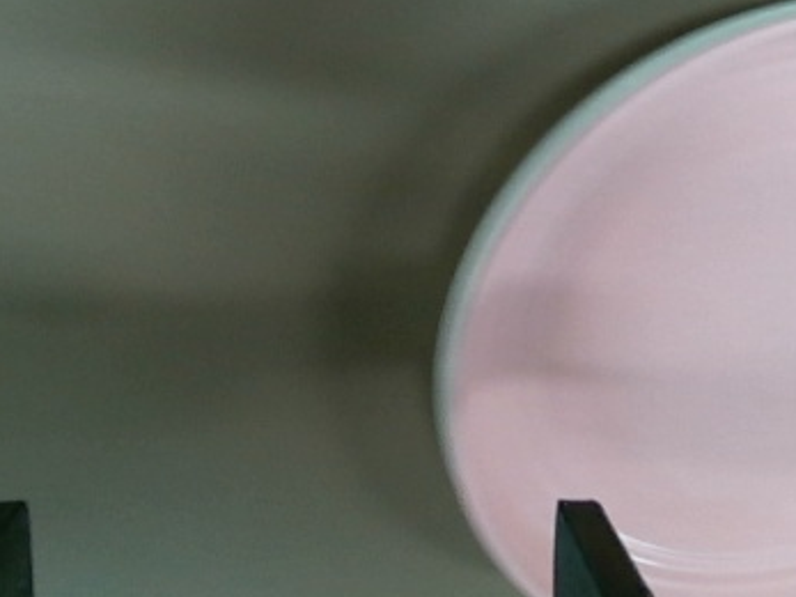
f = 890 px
[INFO] the pink plate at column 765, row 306 left or right of hand: right
[INFO] Wrist image vertical direction from the gripper's centerline for the pink plate: up
[INFO] the pink plate depth from viewpoint (m): 0.25
